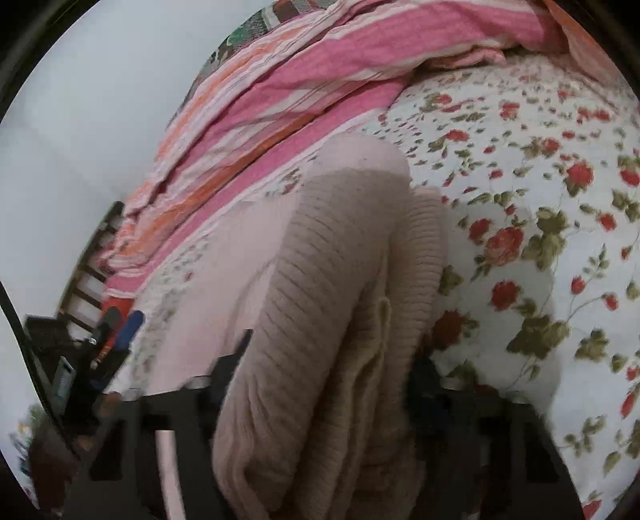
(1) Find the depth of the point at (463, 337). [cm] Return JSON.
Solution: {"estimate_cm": 8.7}
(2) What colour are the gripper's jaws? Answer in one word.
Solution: Black
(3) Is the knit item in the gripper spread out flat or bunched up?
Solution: It is bunched up in folds between the gripper's jaws.
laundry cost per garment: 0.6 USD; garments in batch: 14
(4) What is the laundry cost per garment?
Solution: 0.6 USD per garment
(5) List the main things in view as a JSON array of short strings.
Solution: ["pink knit garment", "black gripper jaws", "floral sheet", "striped fabric", "white wall"]
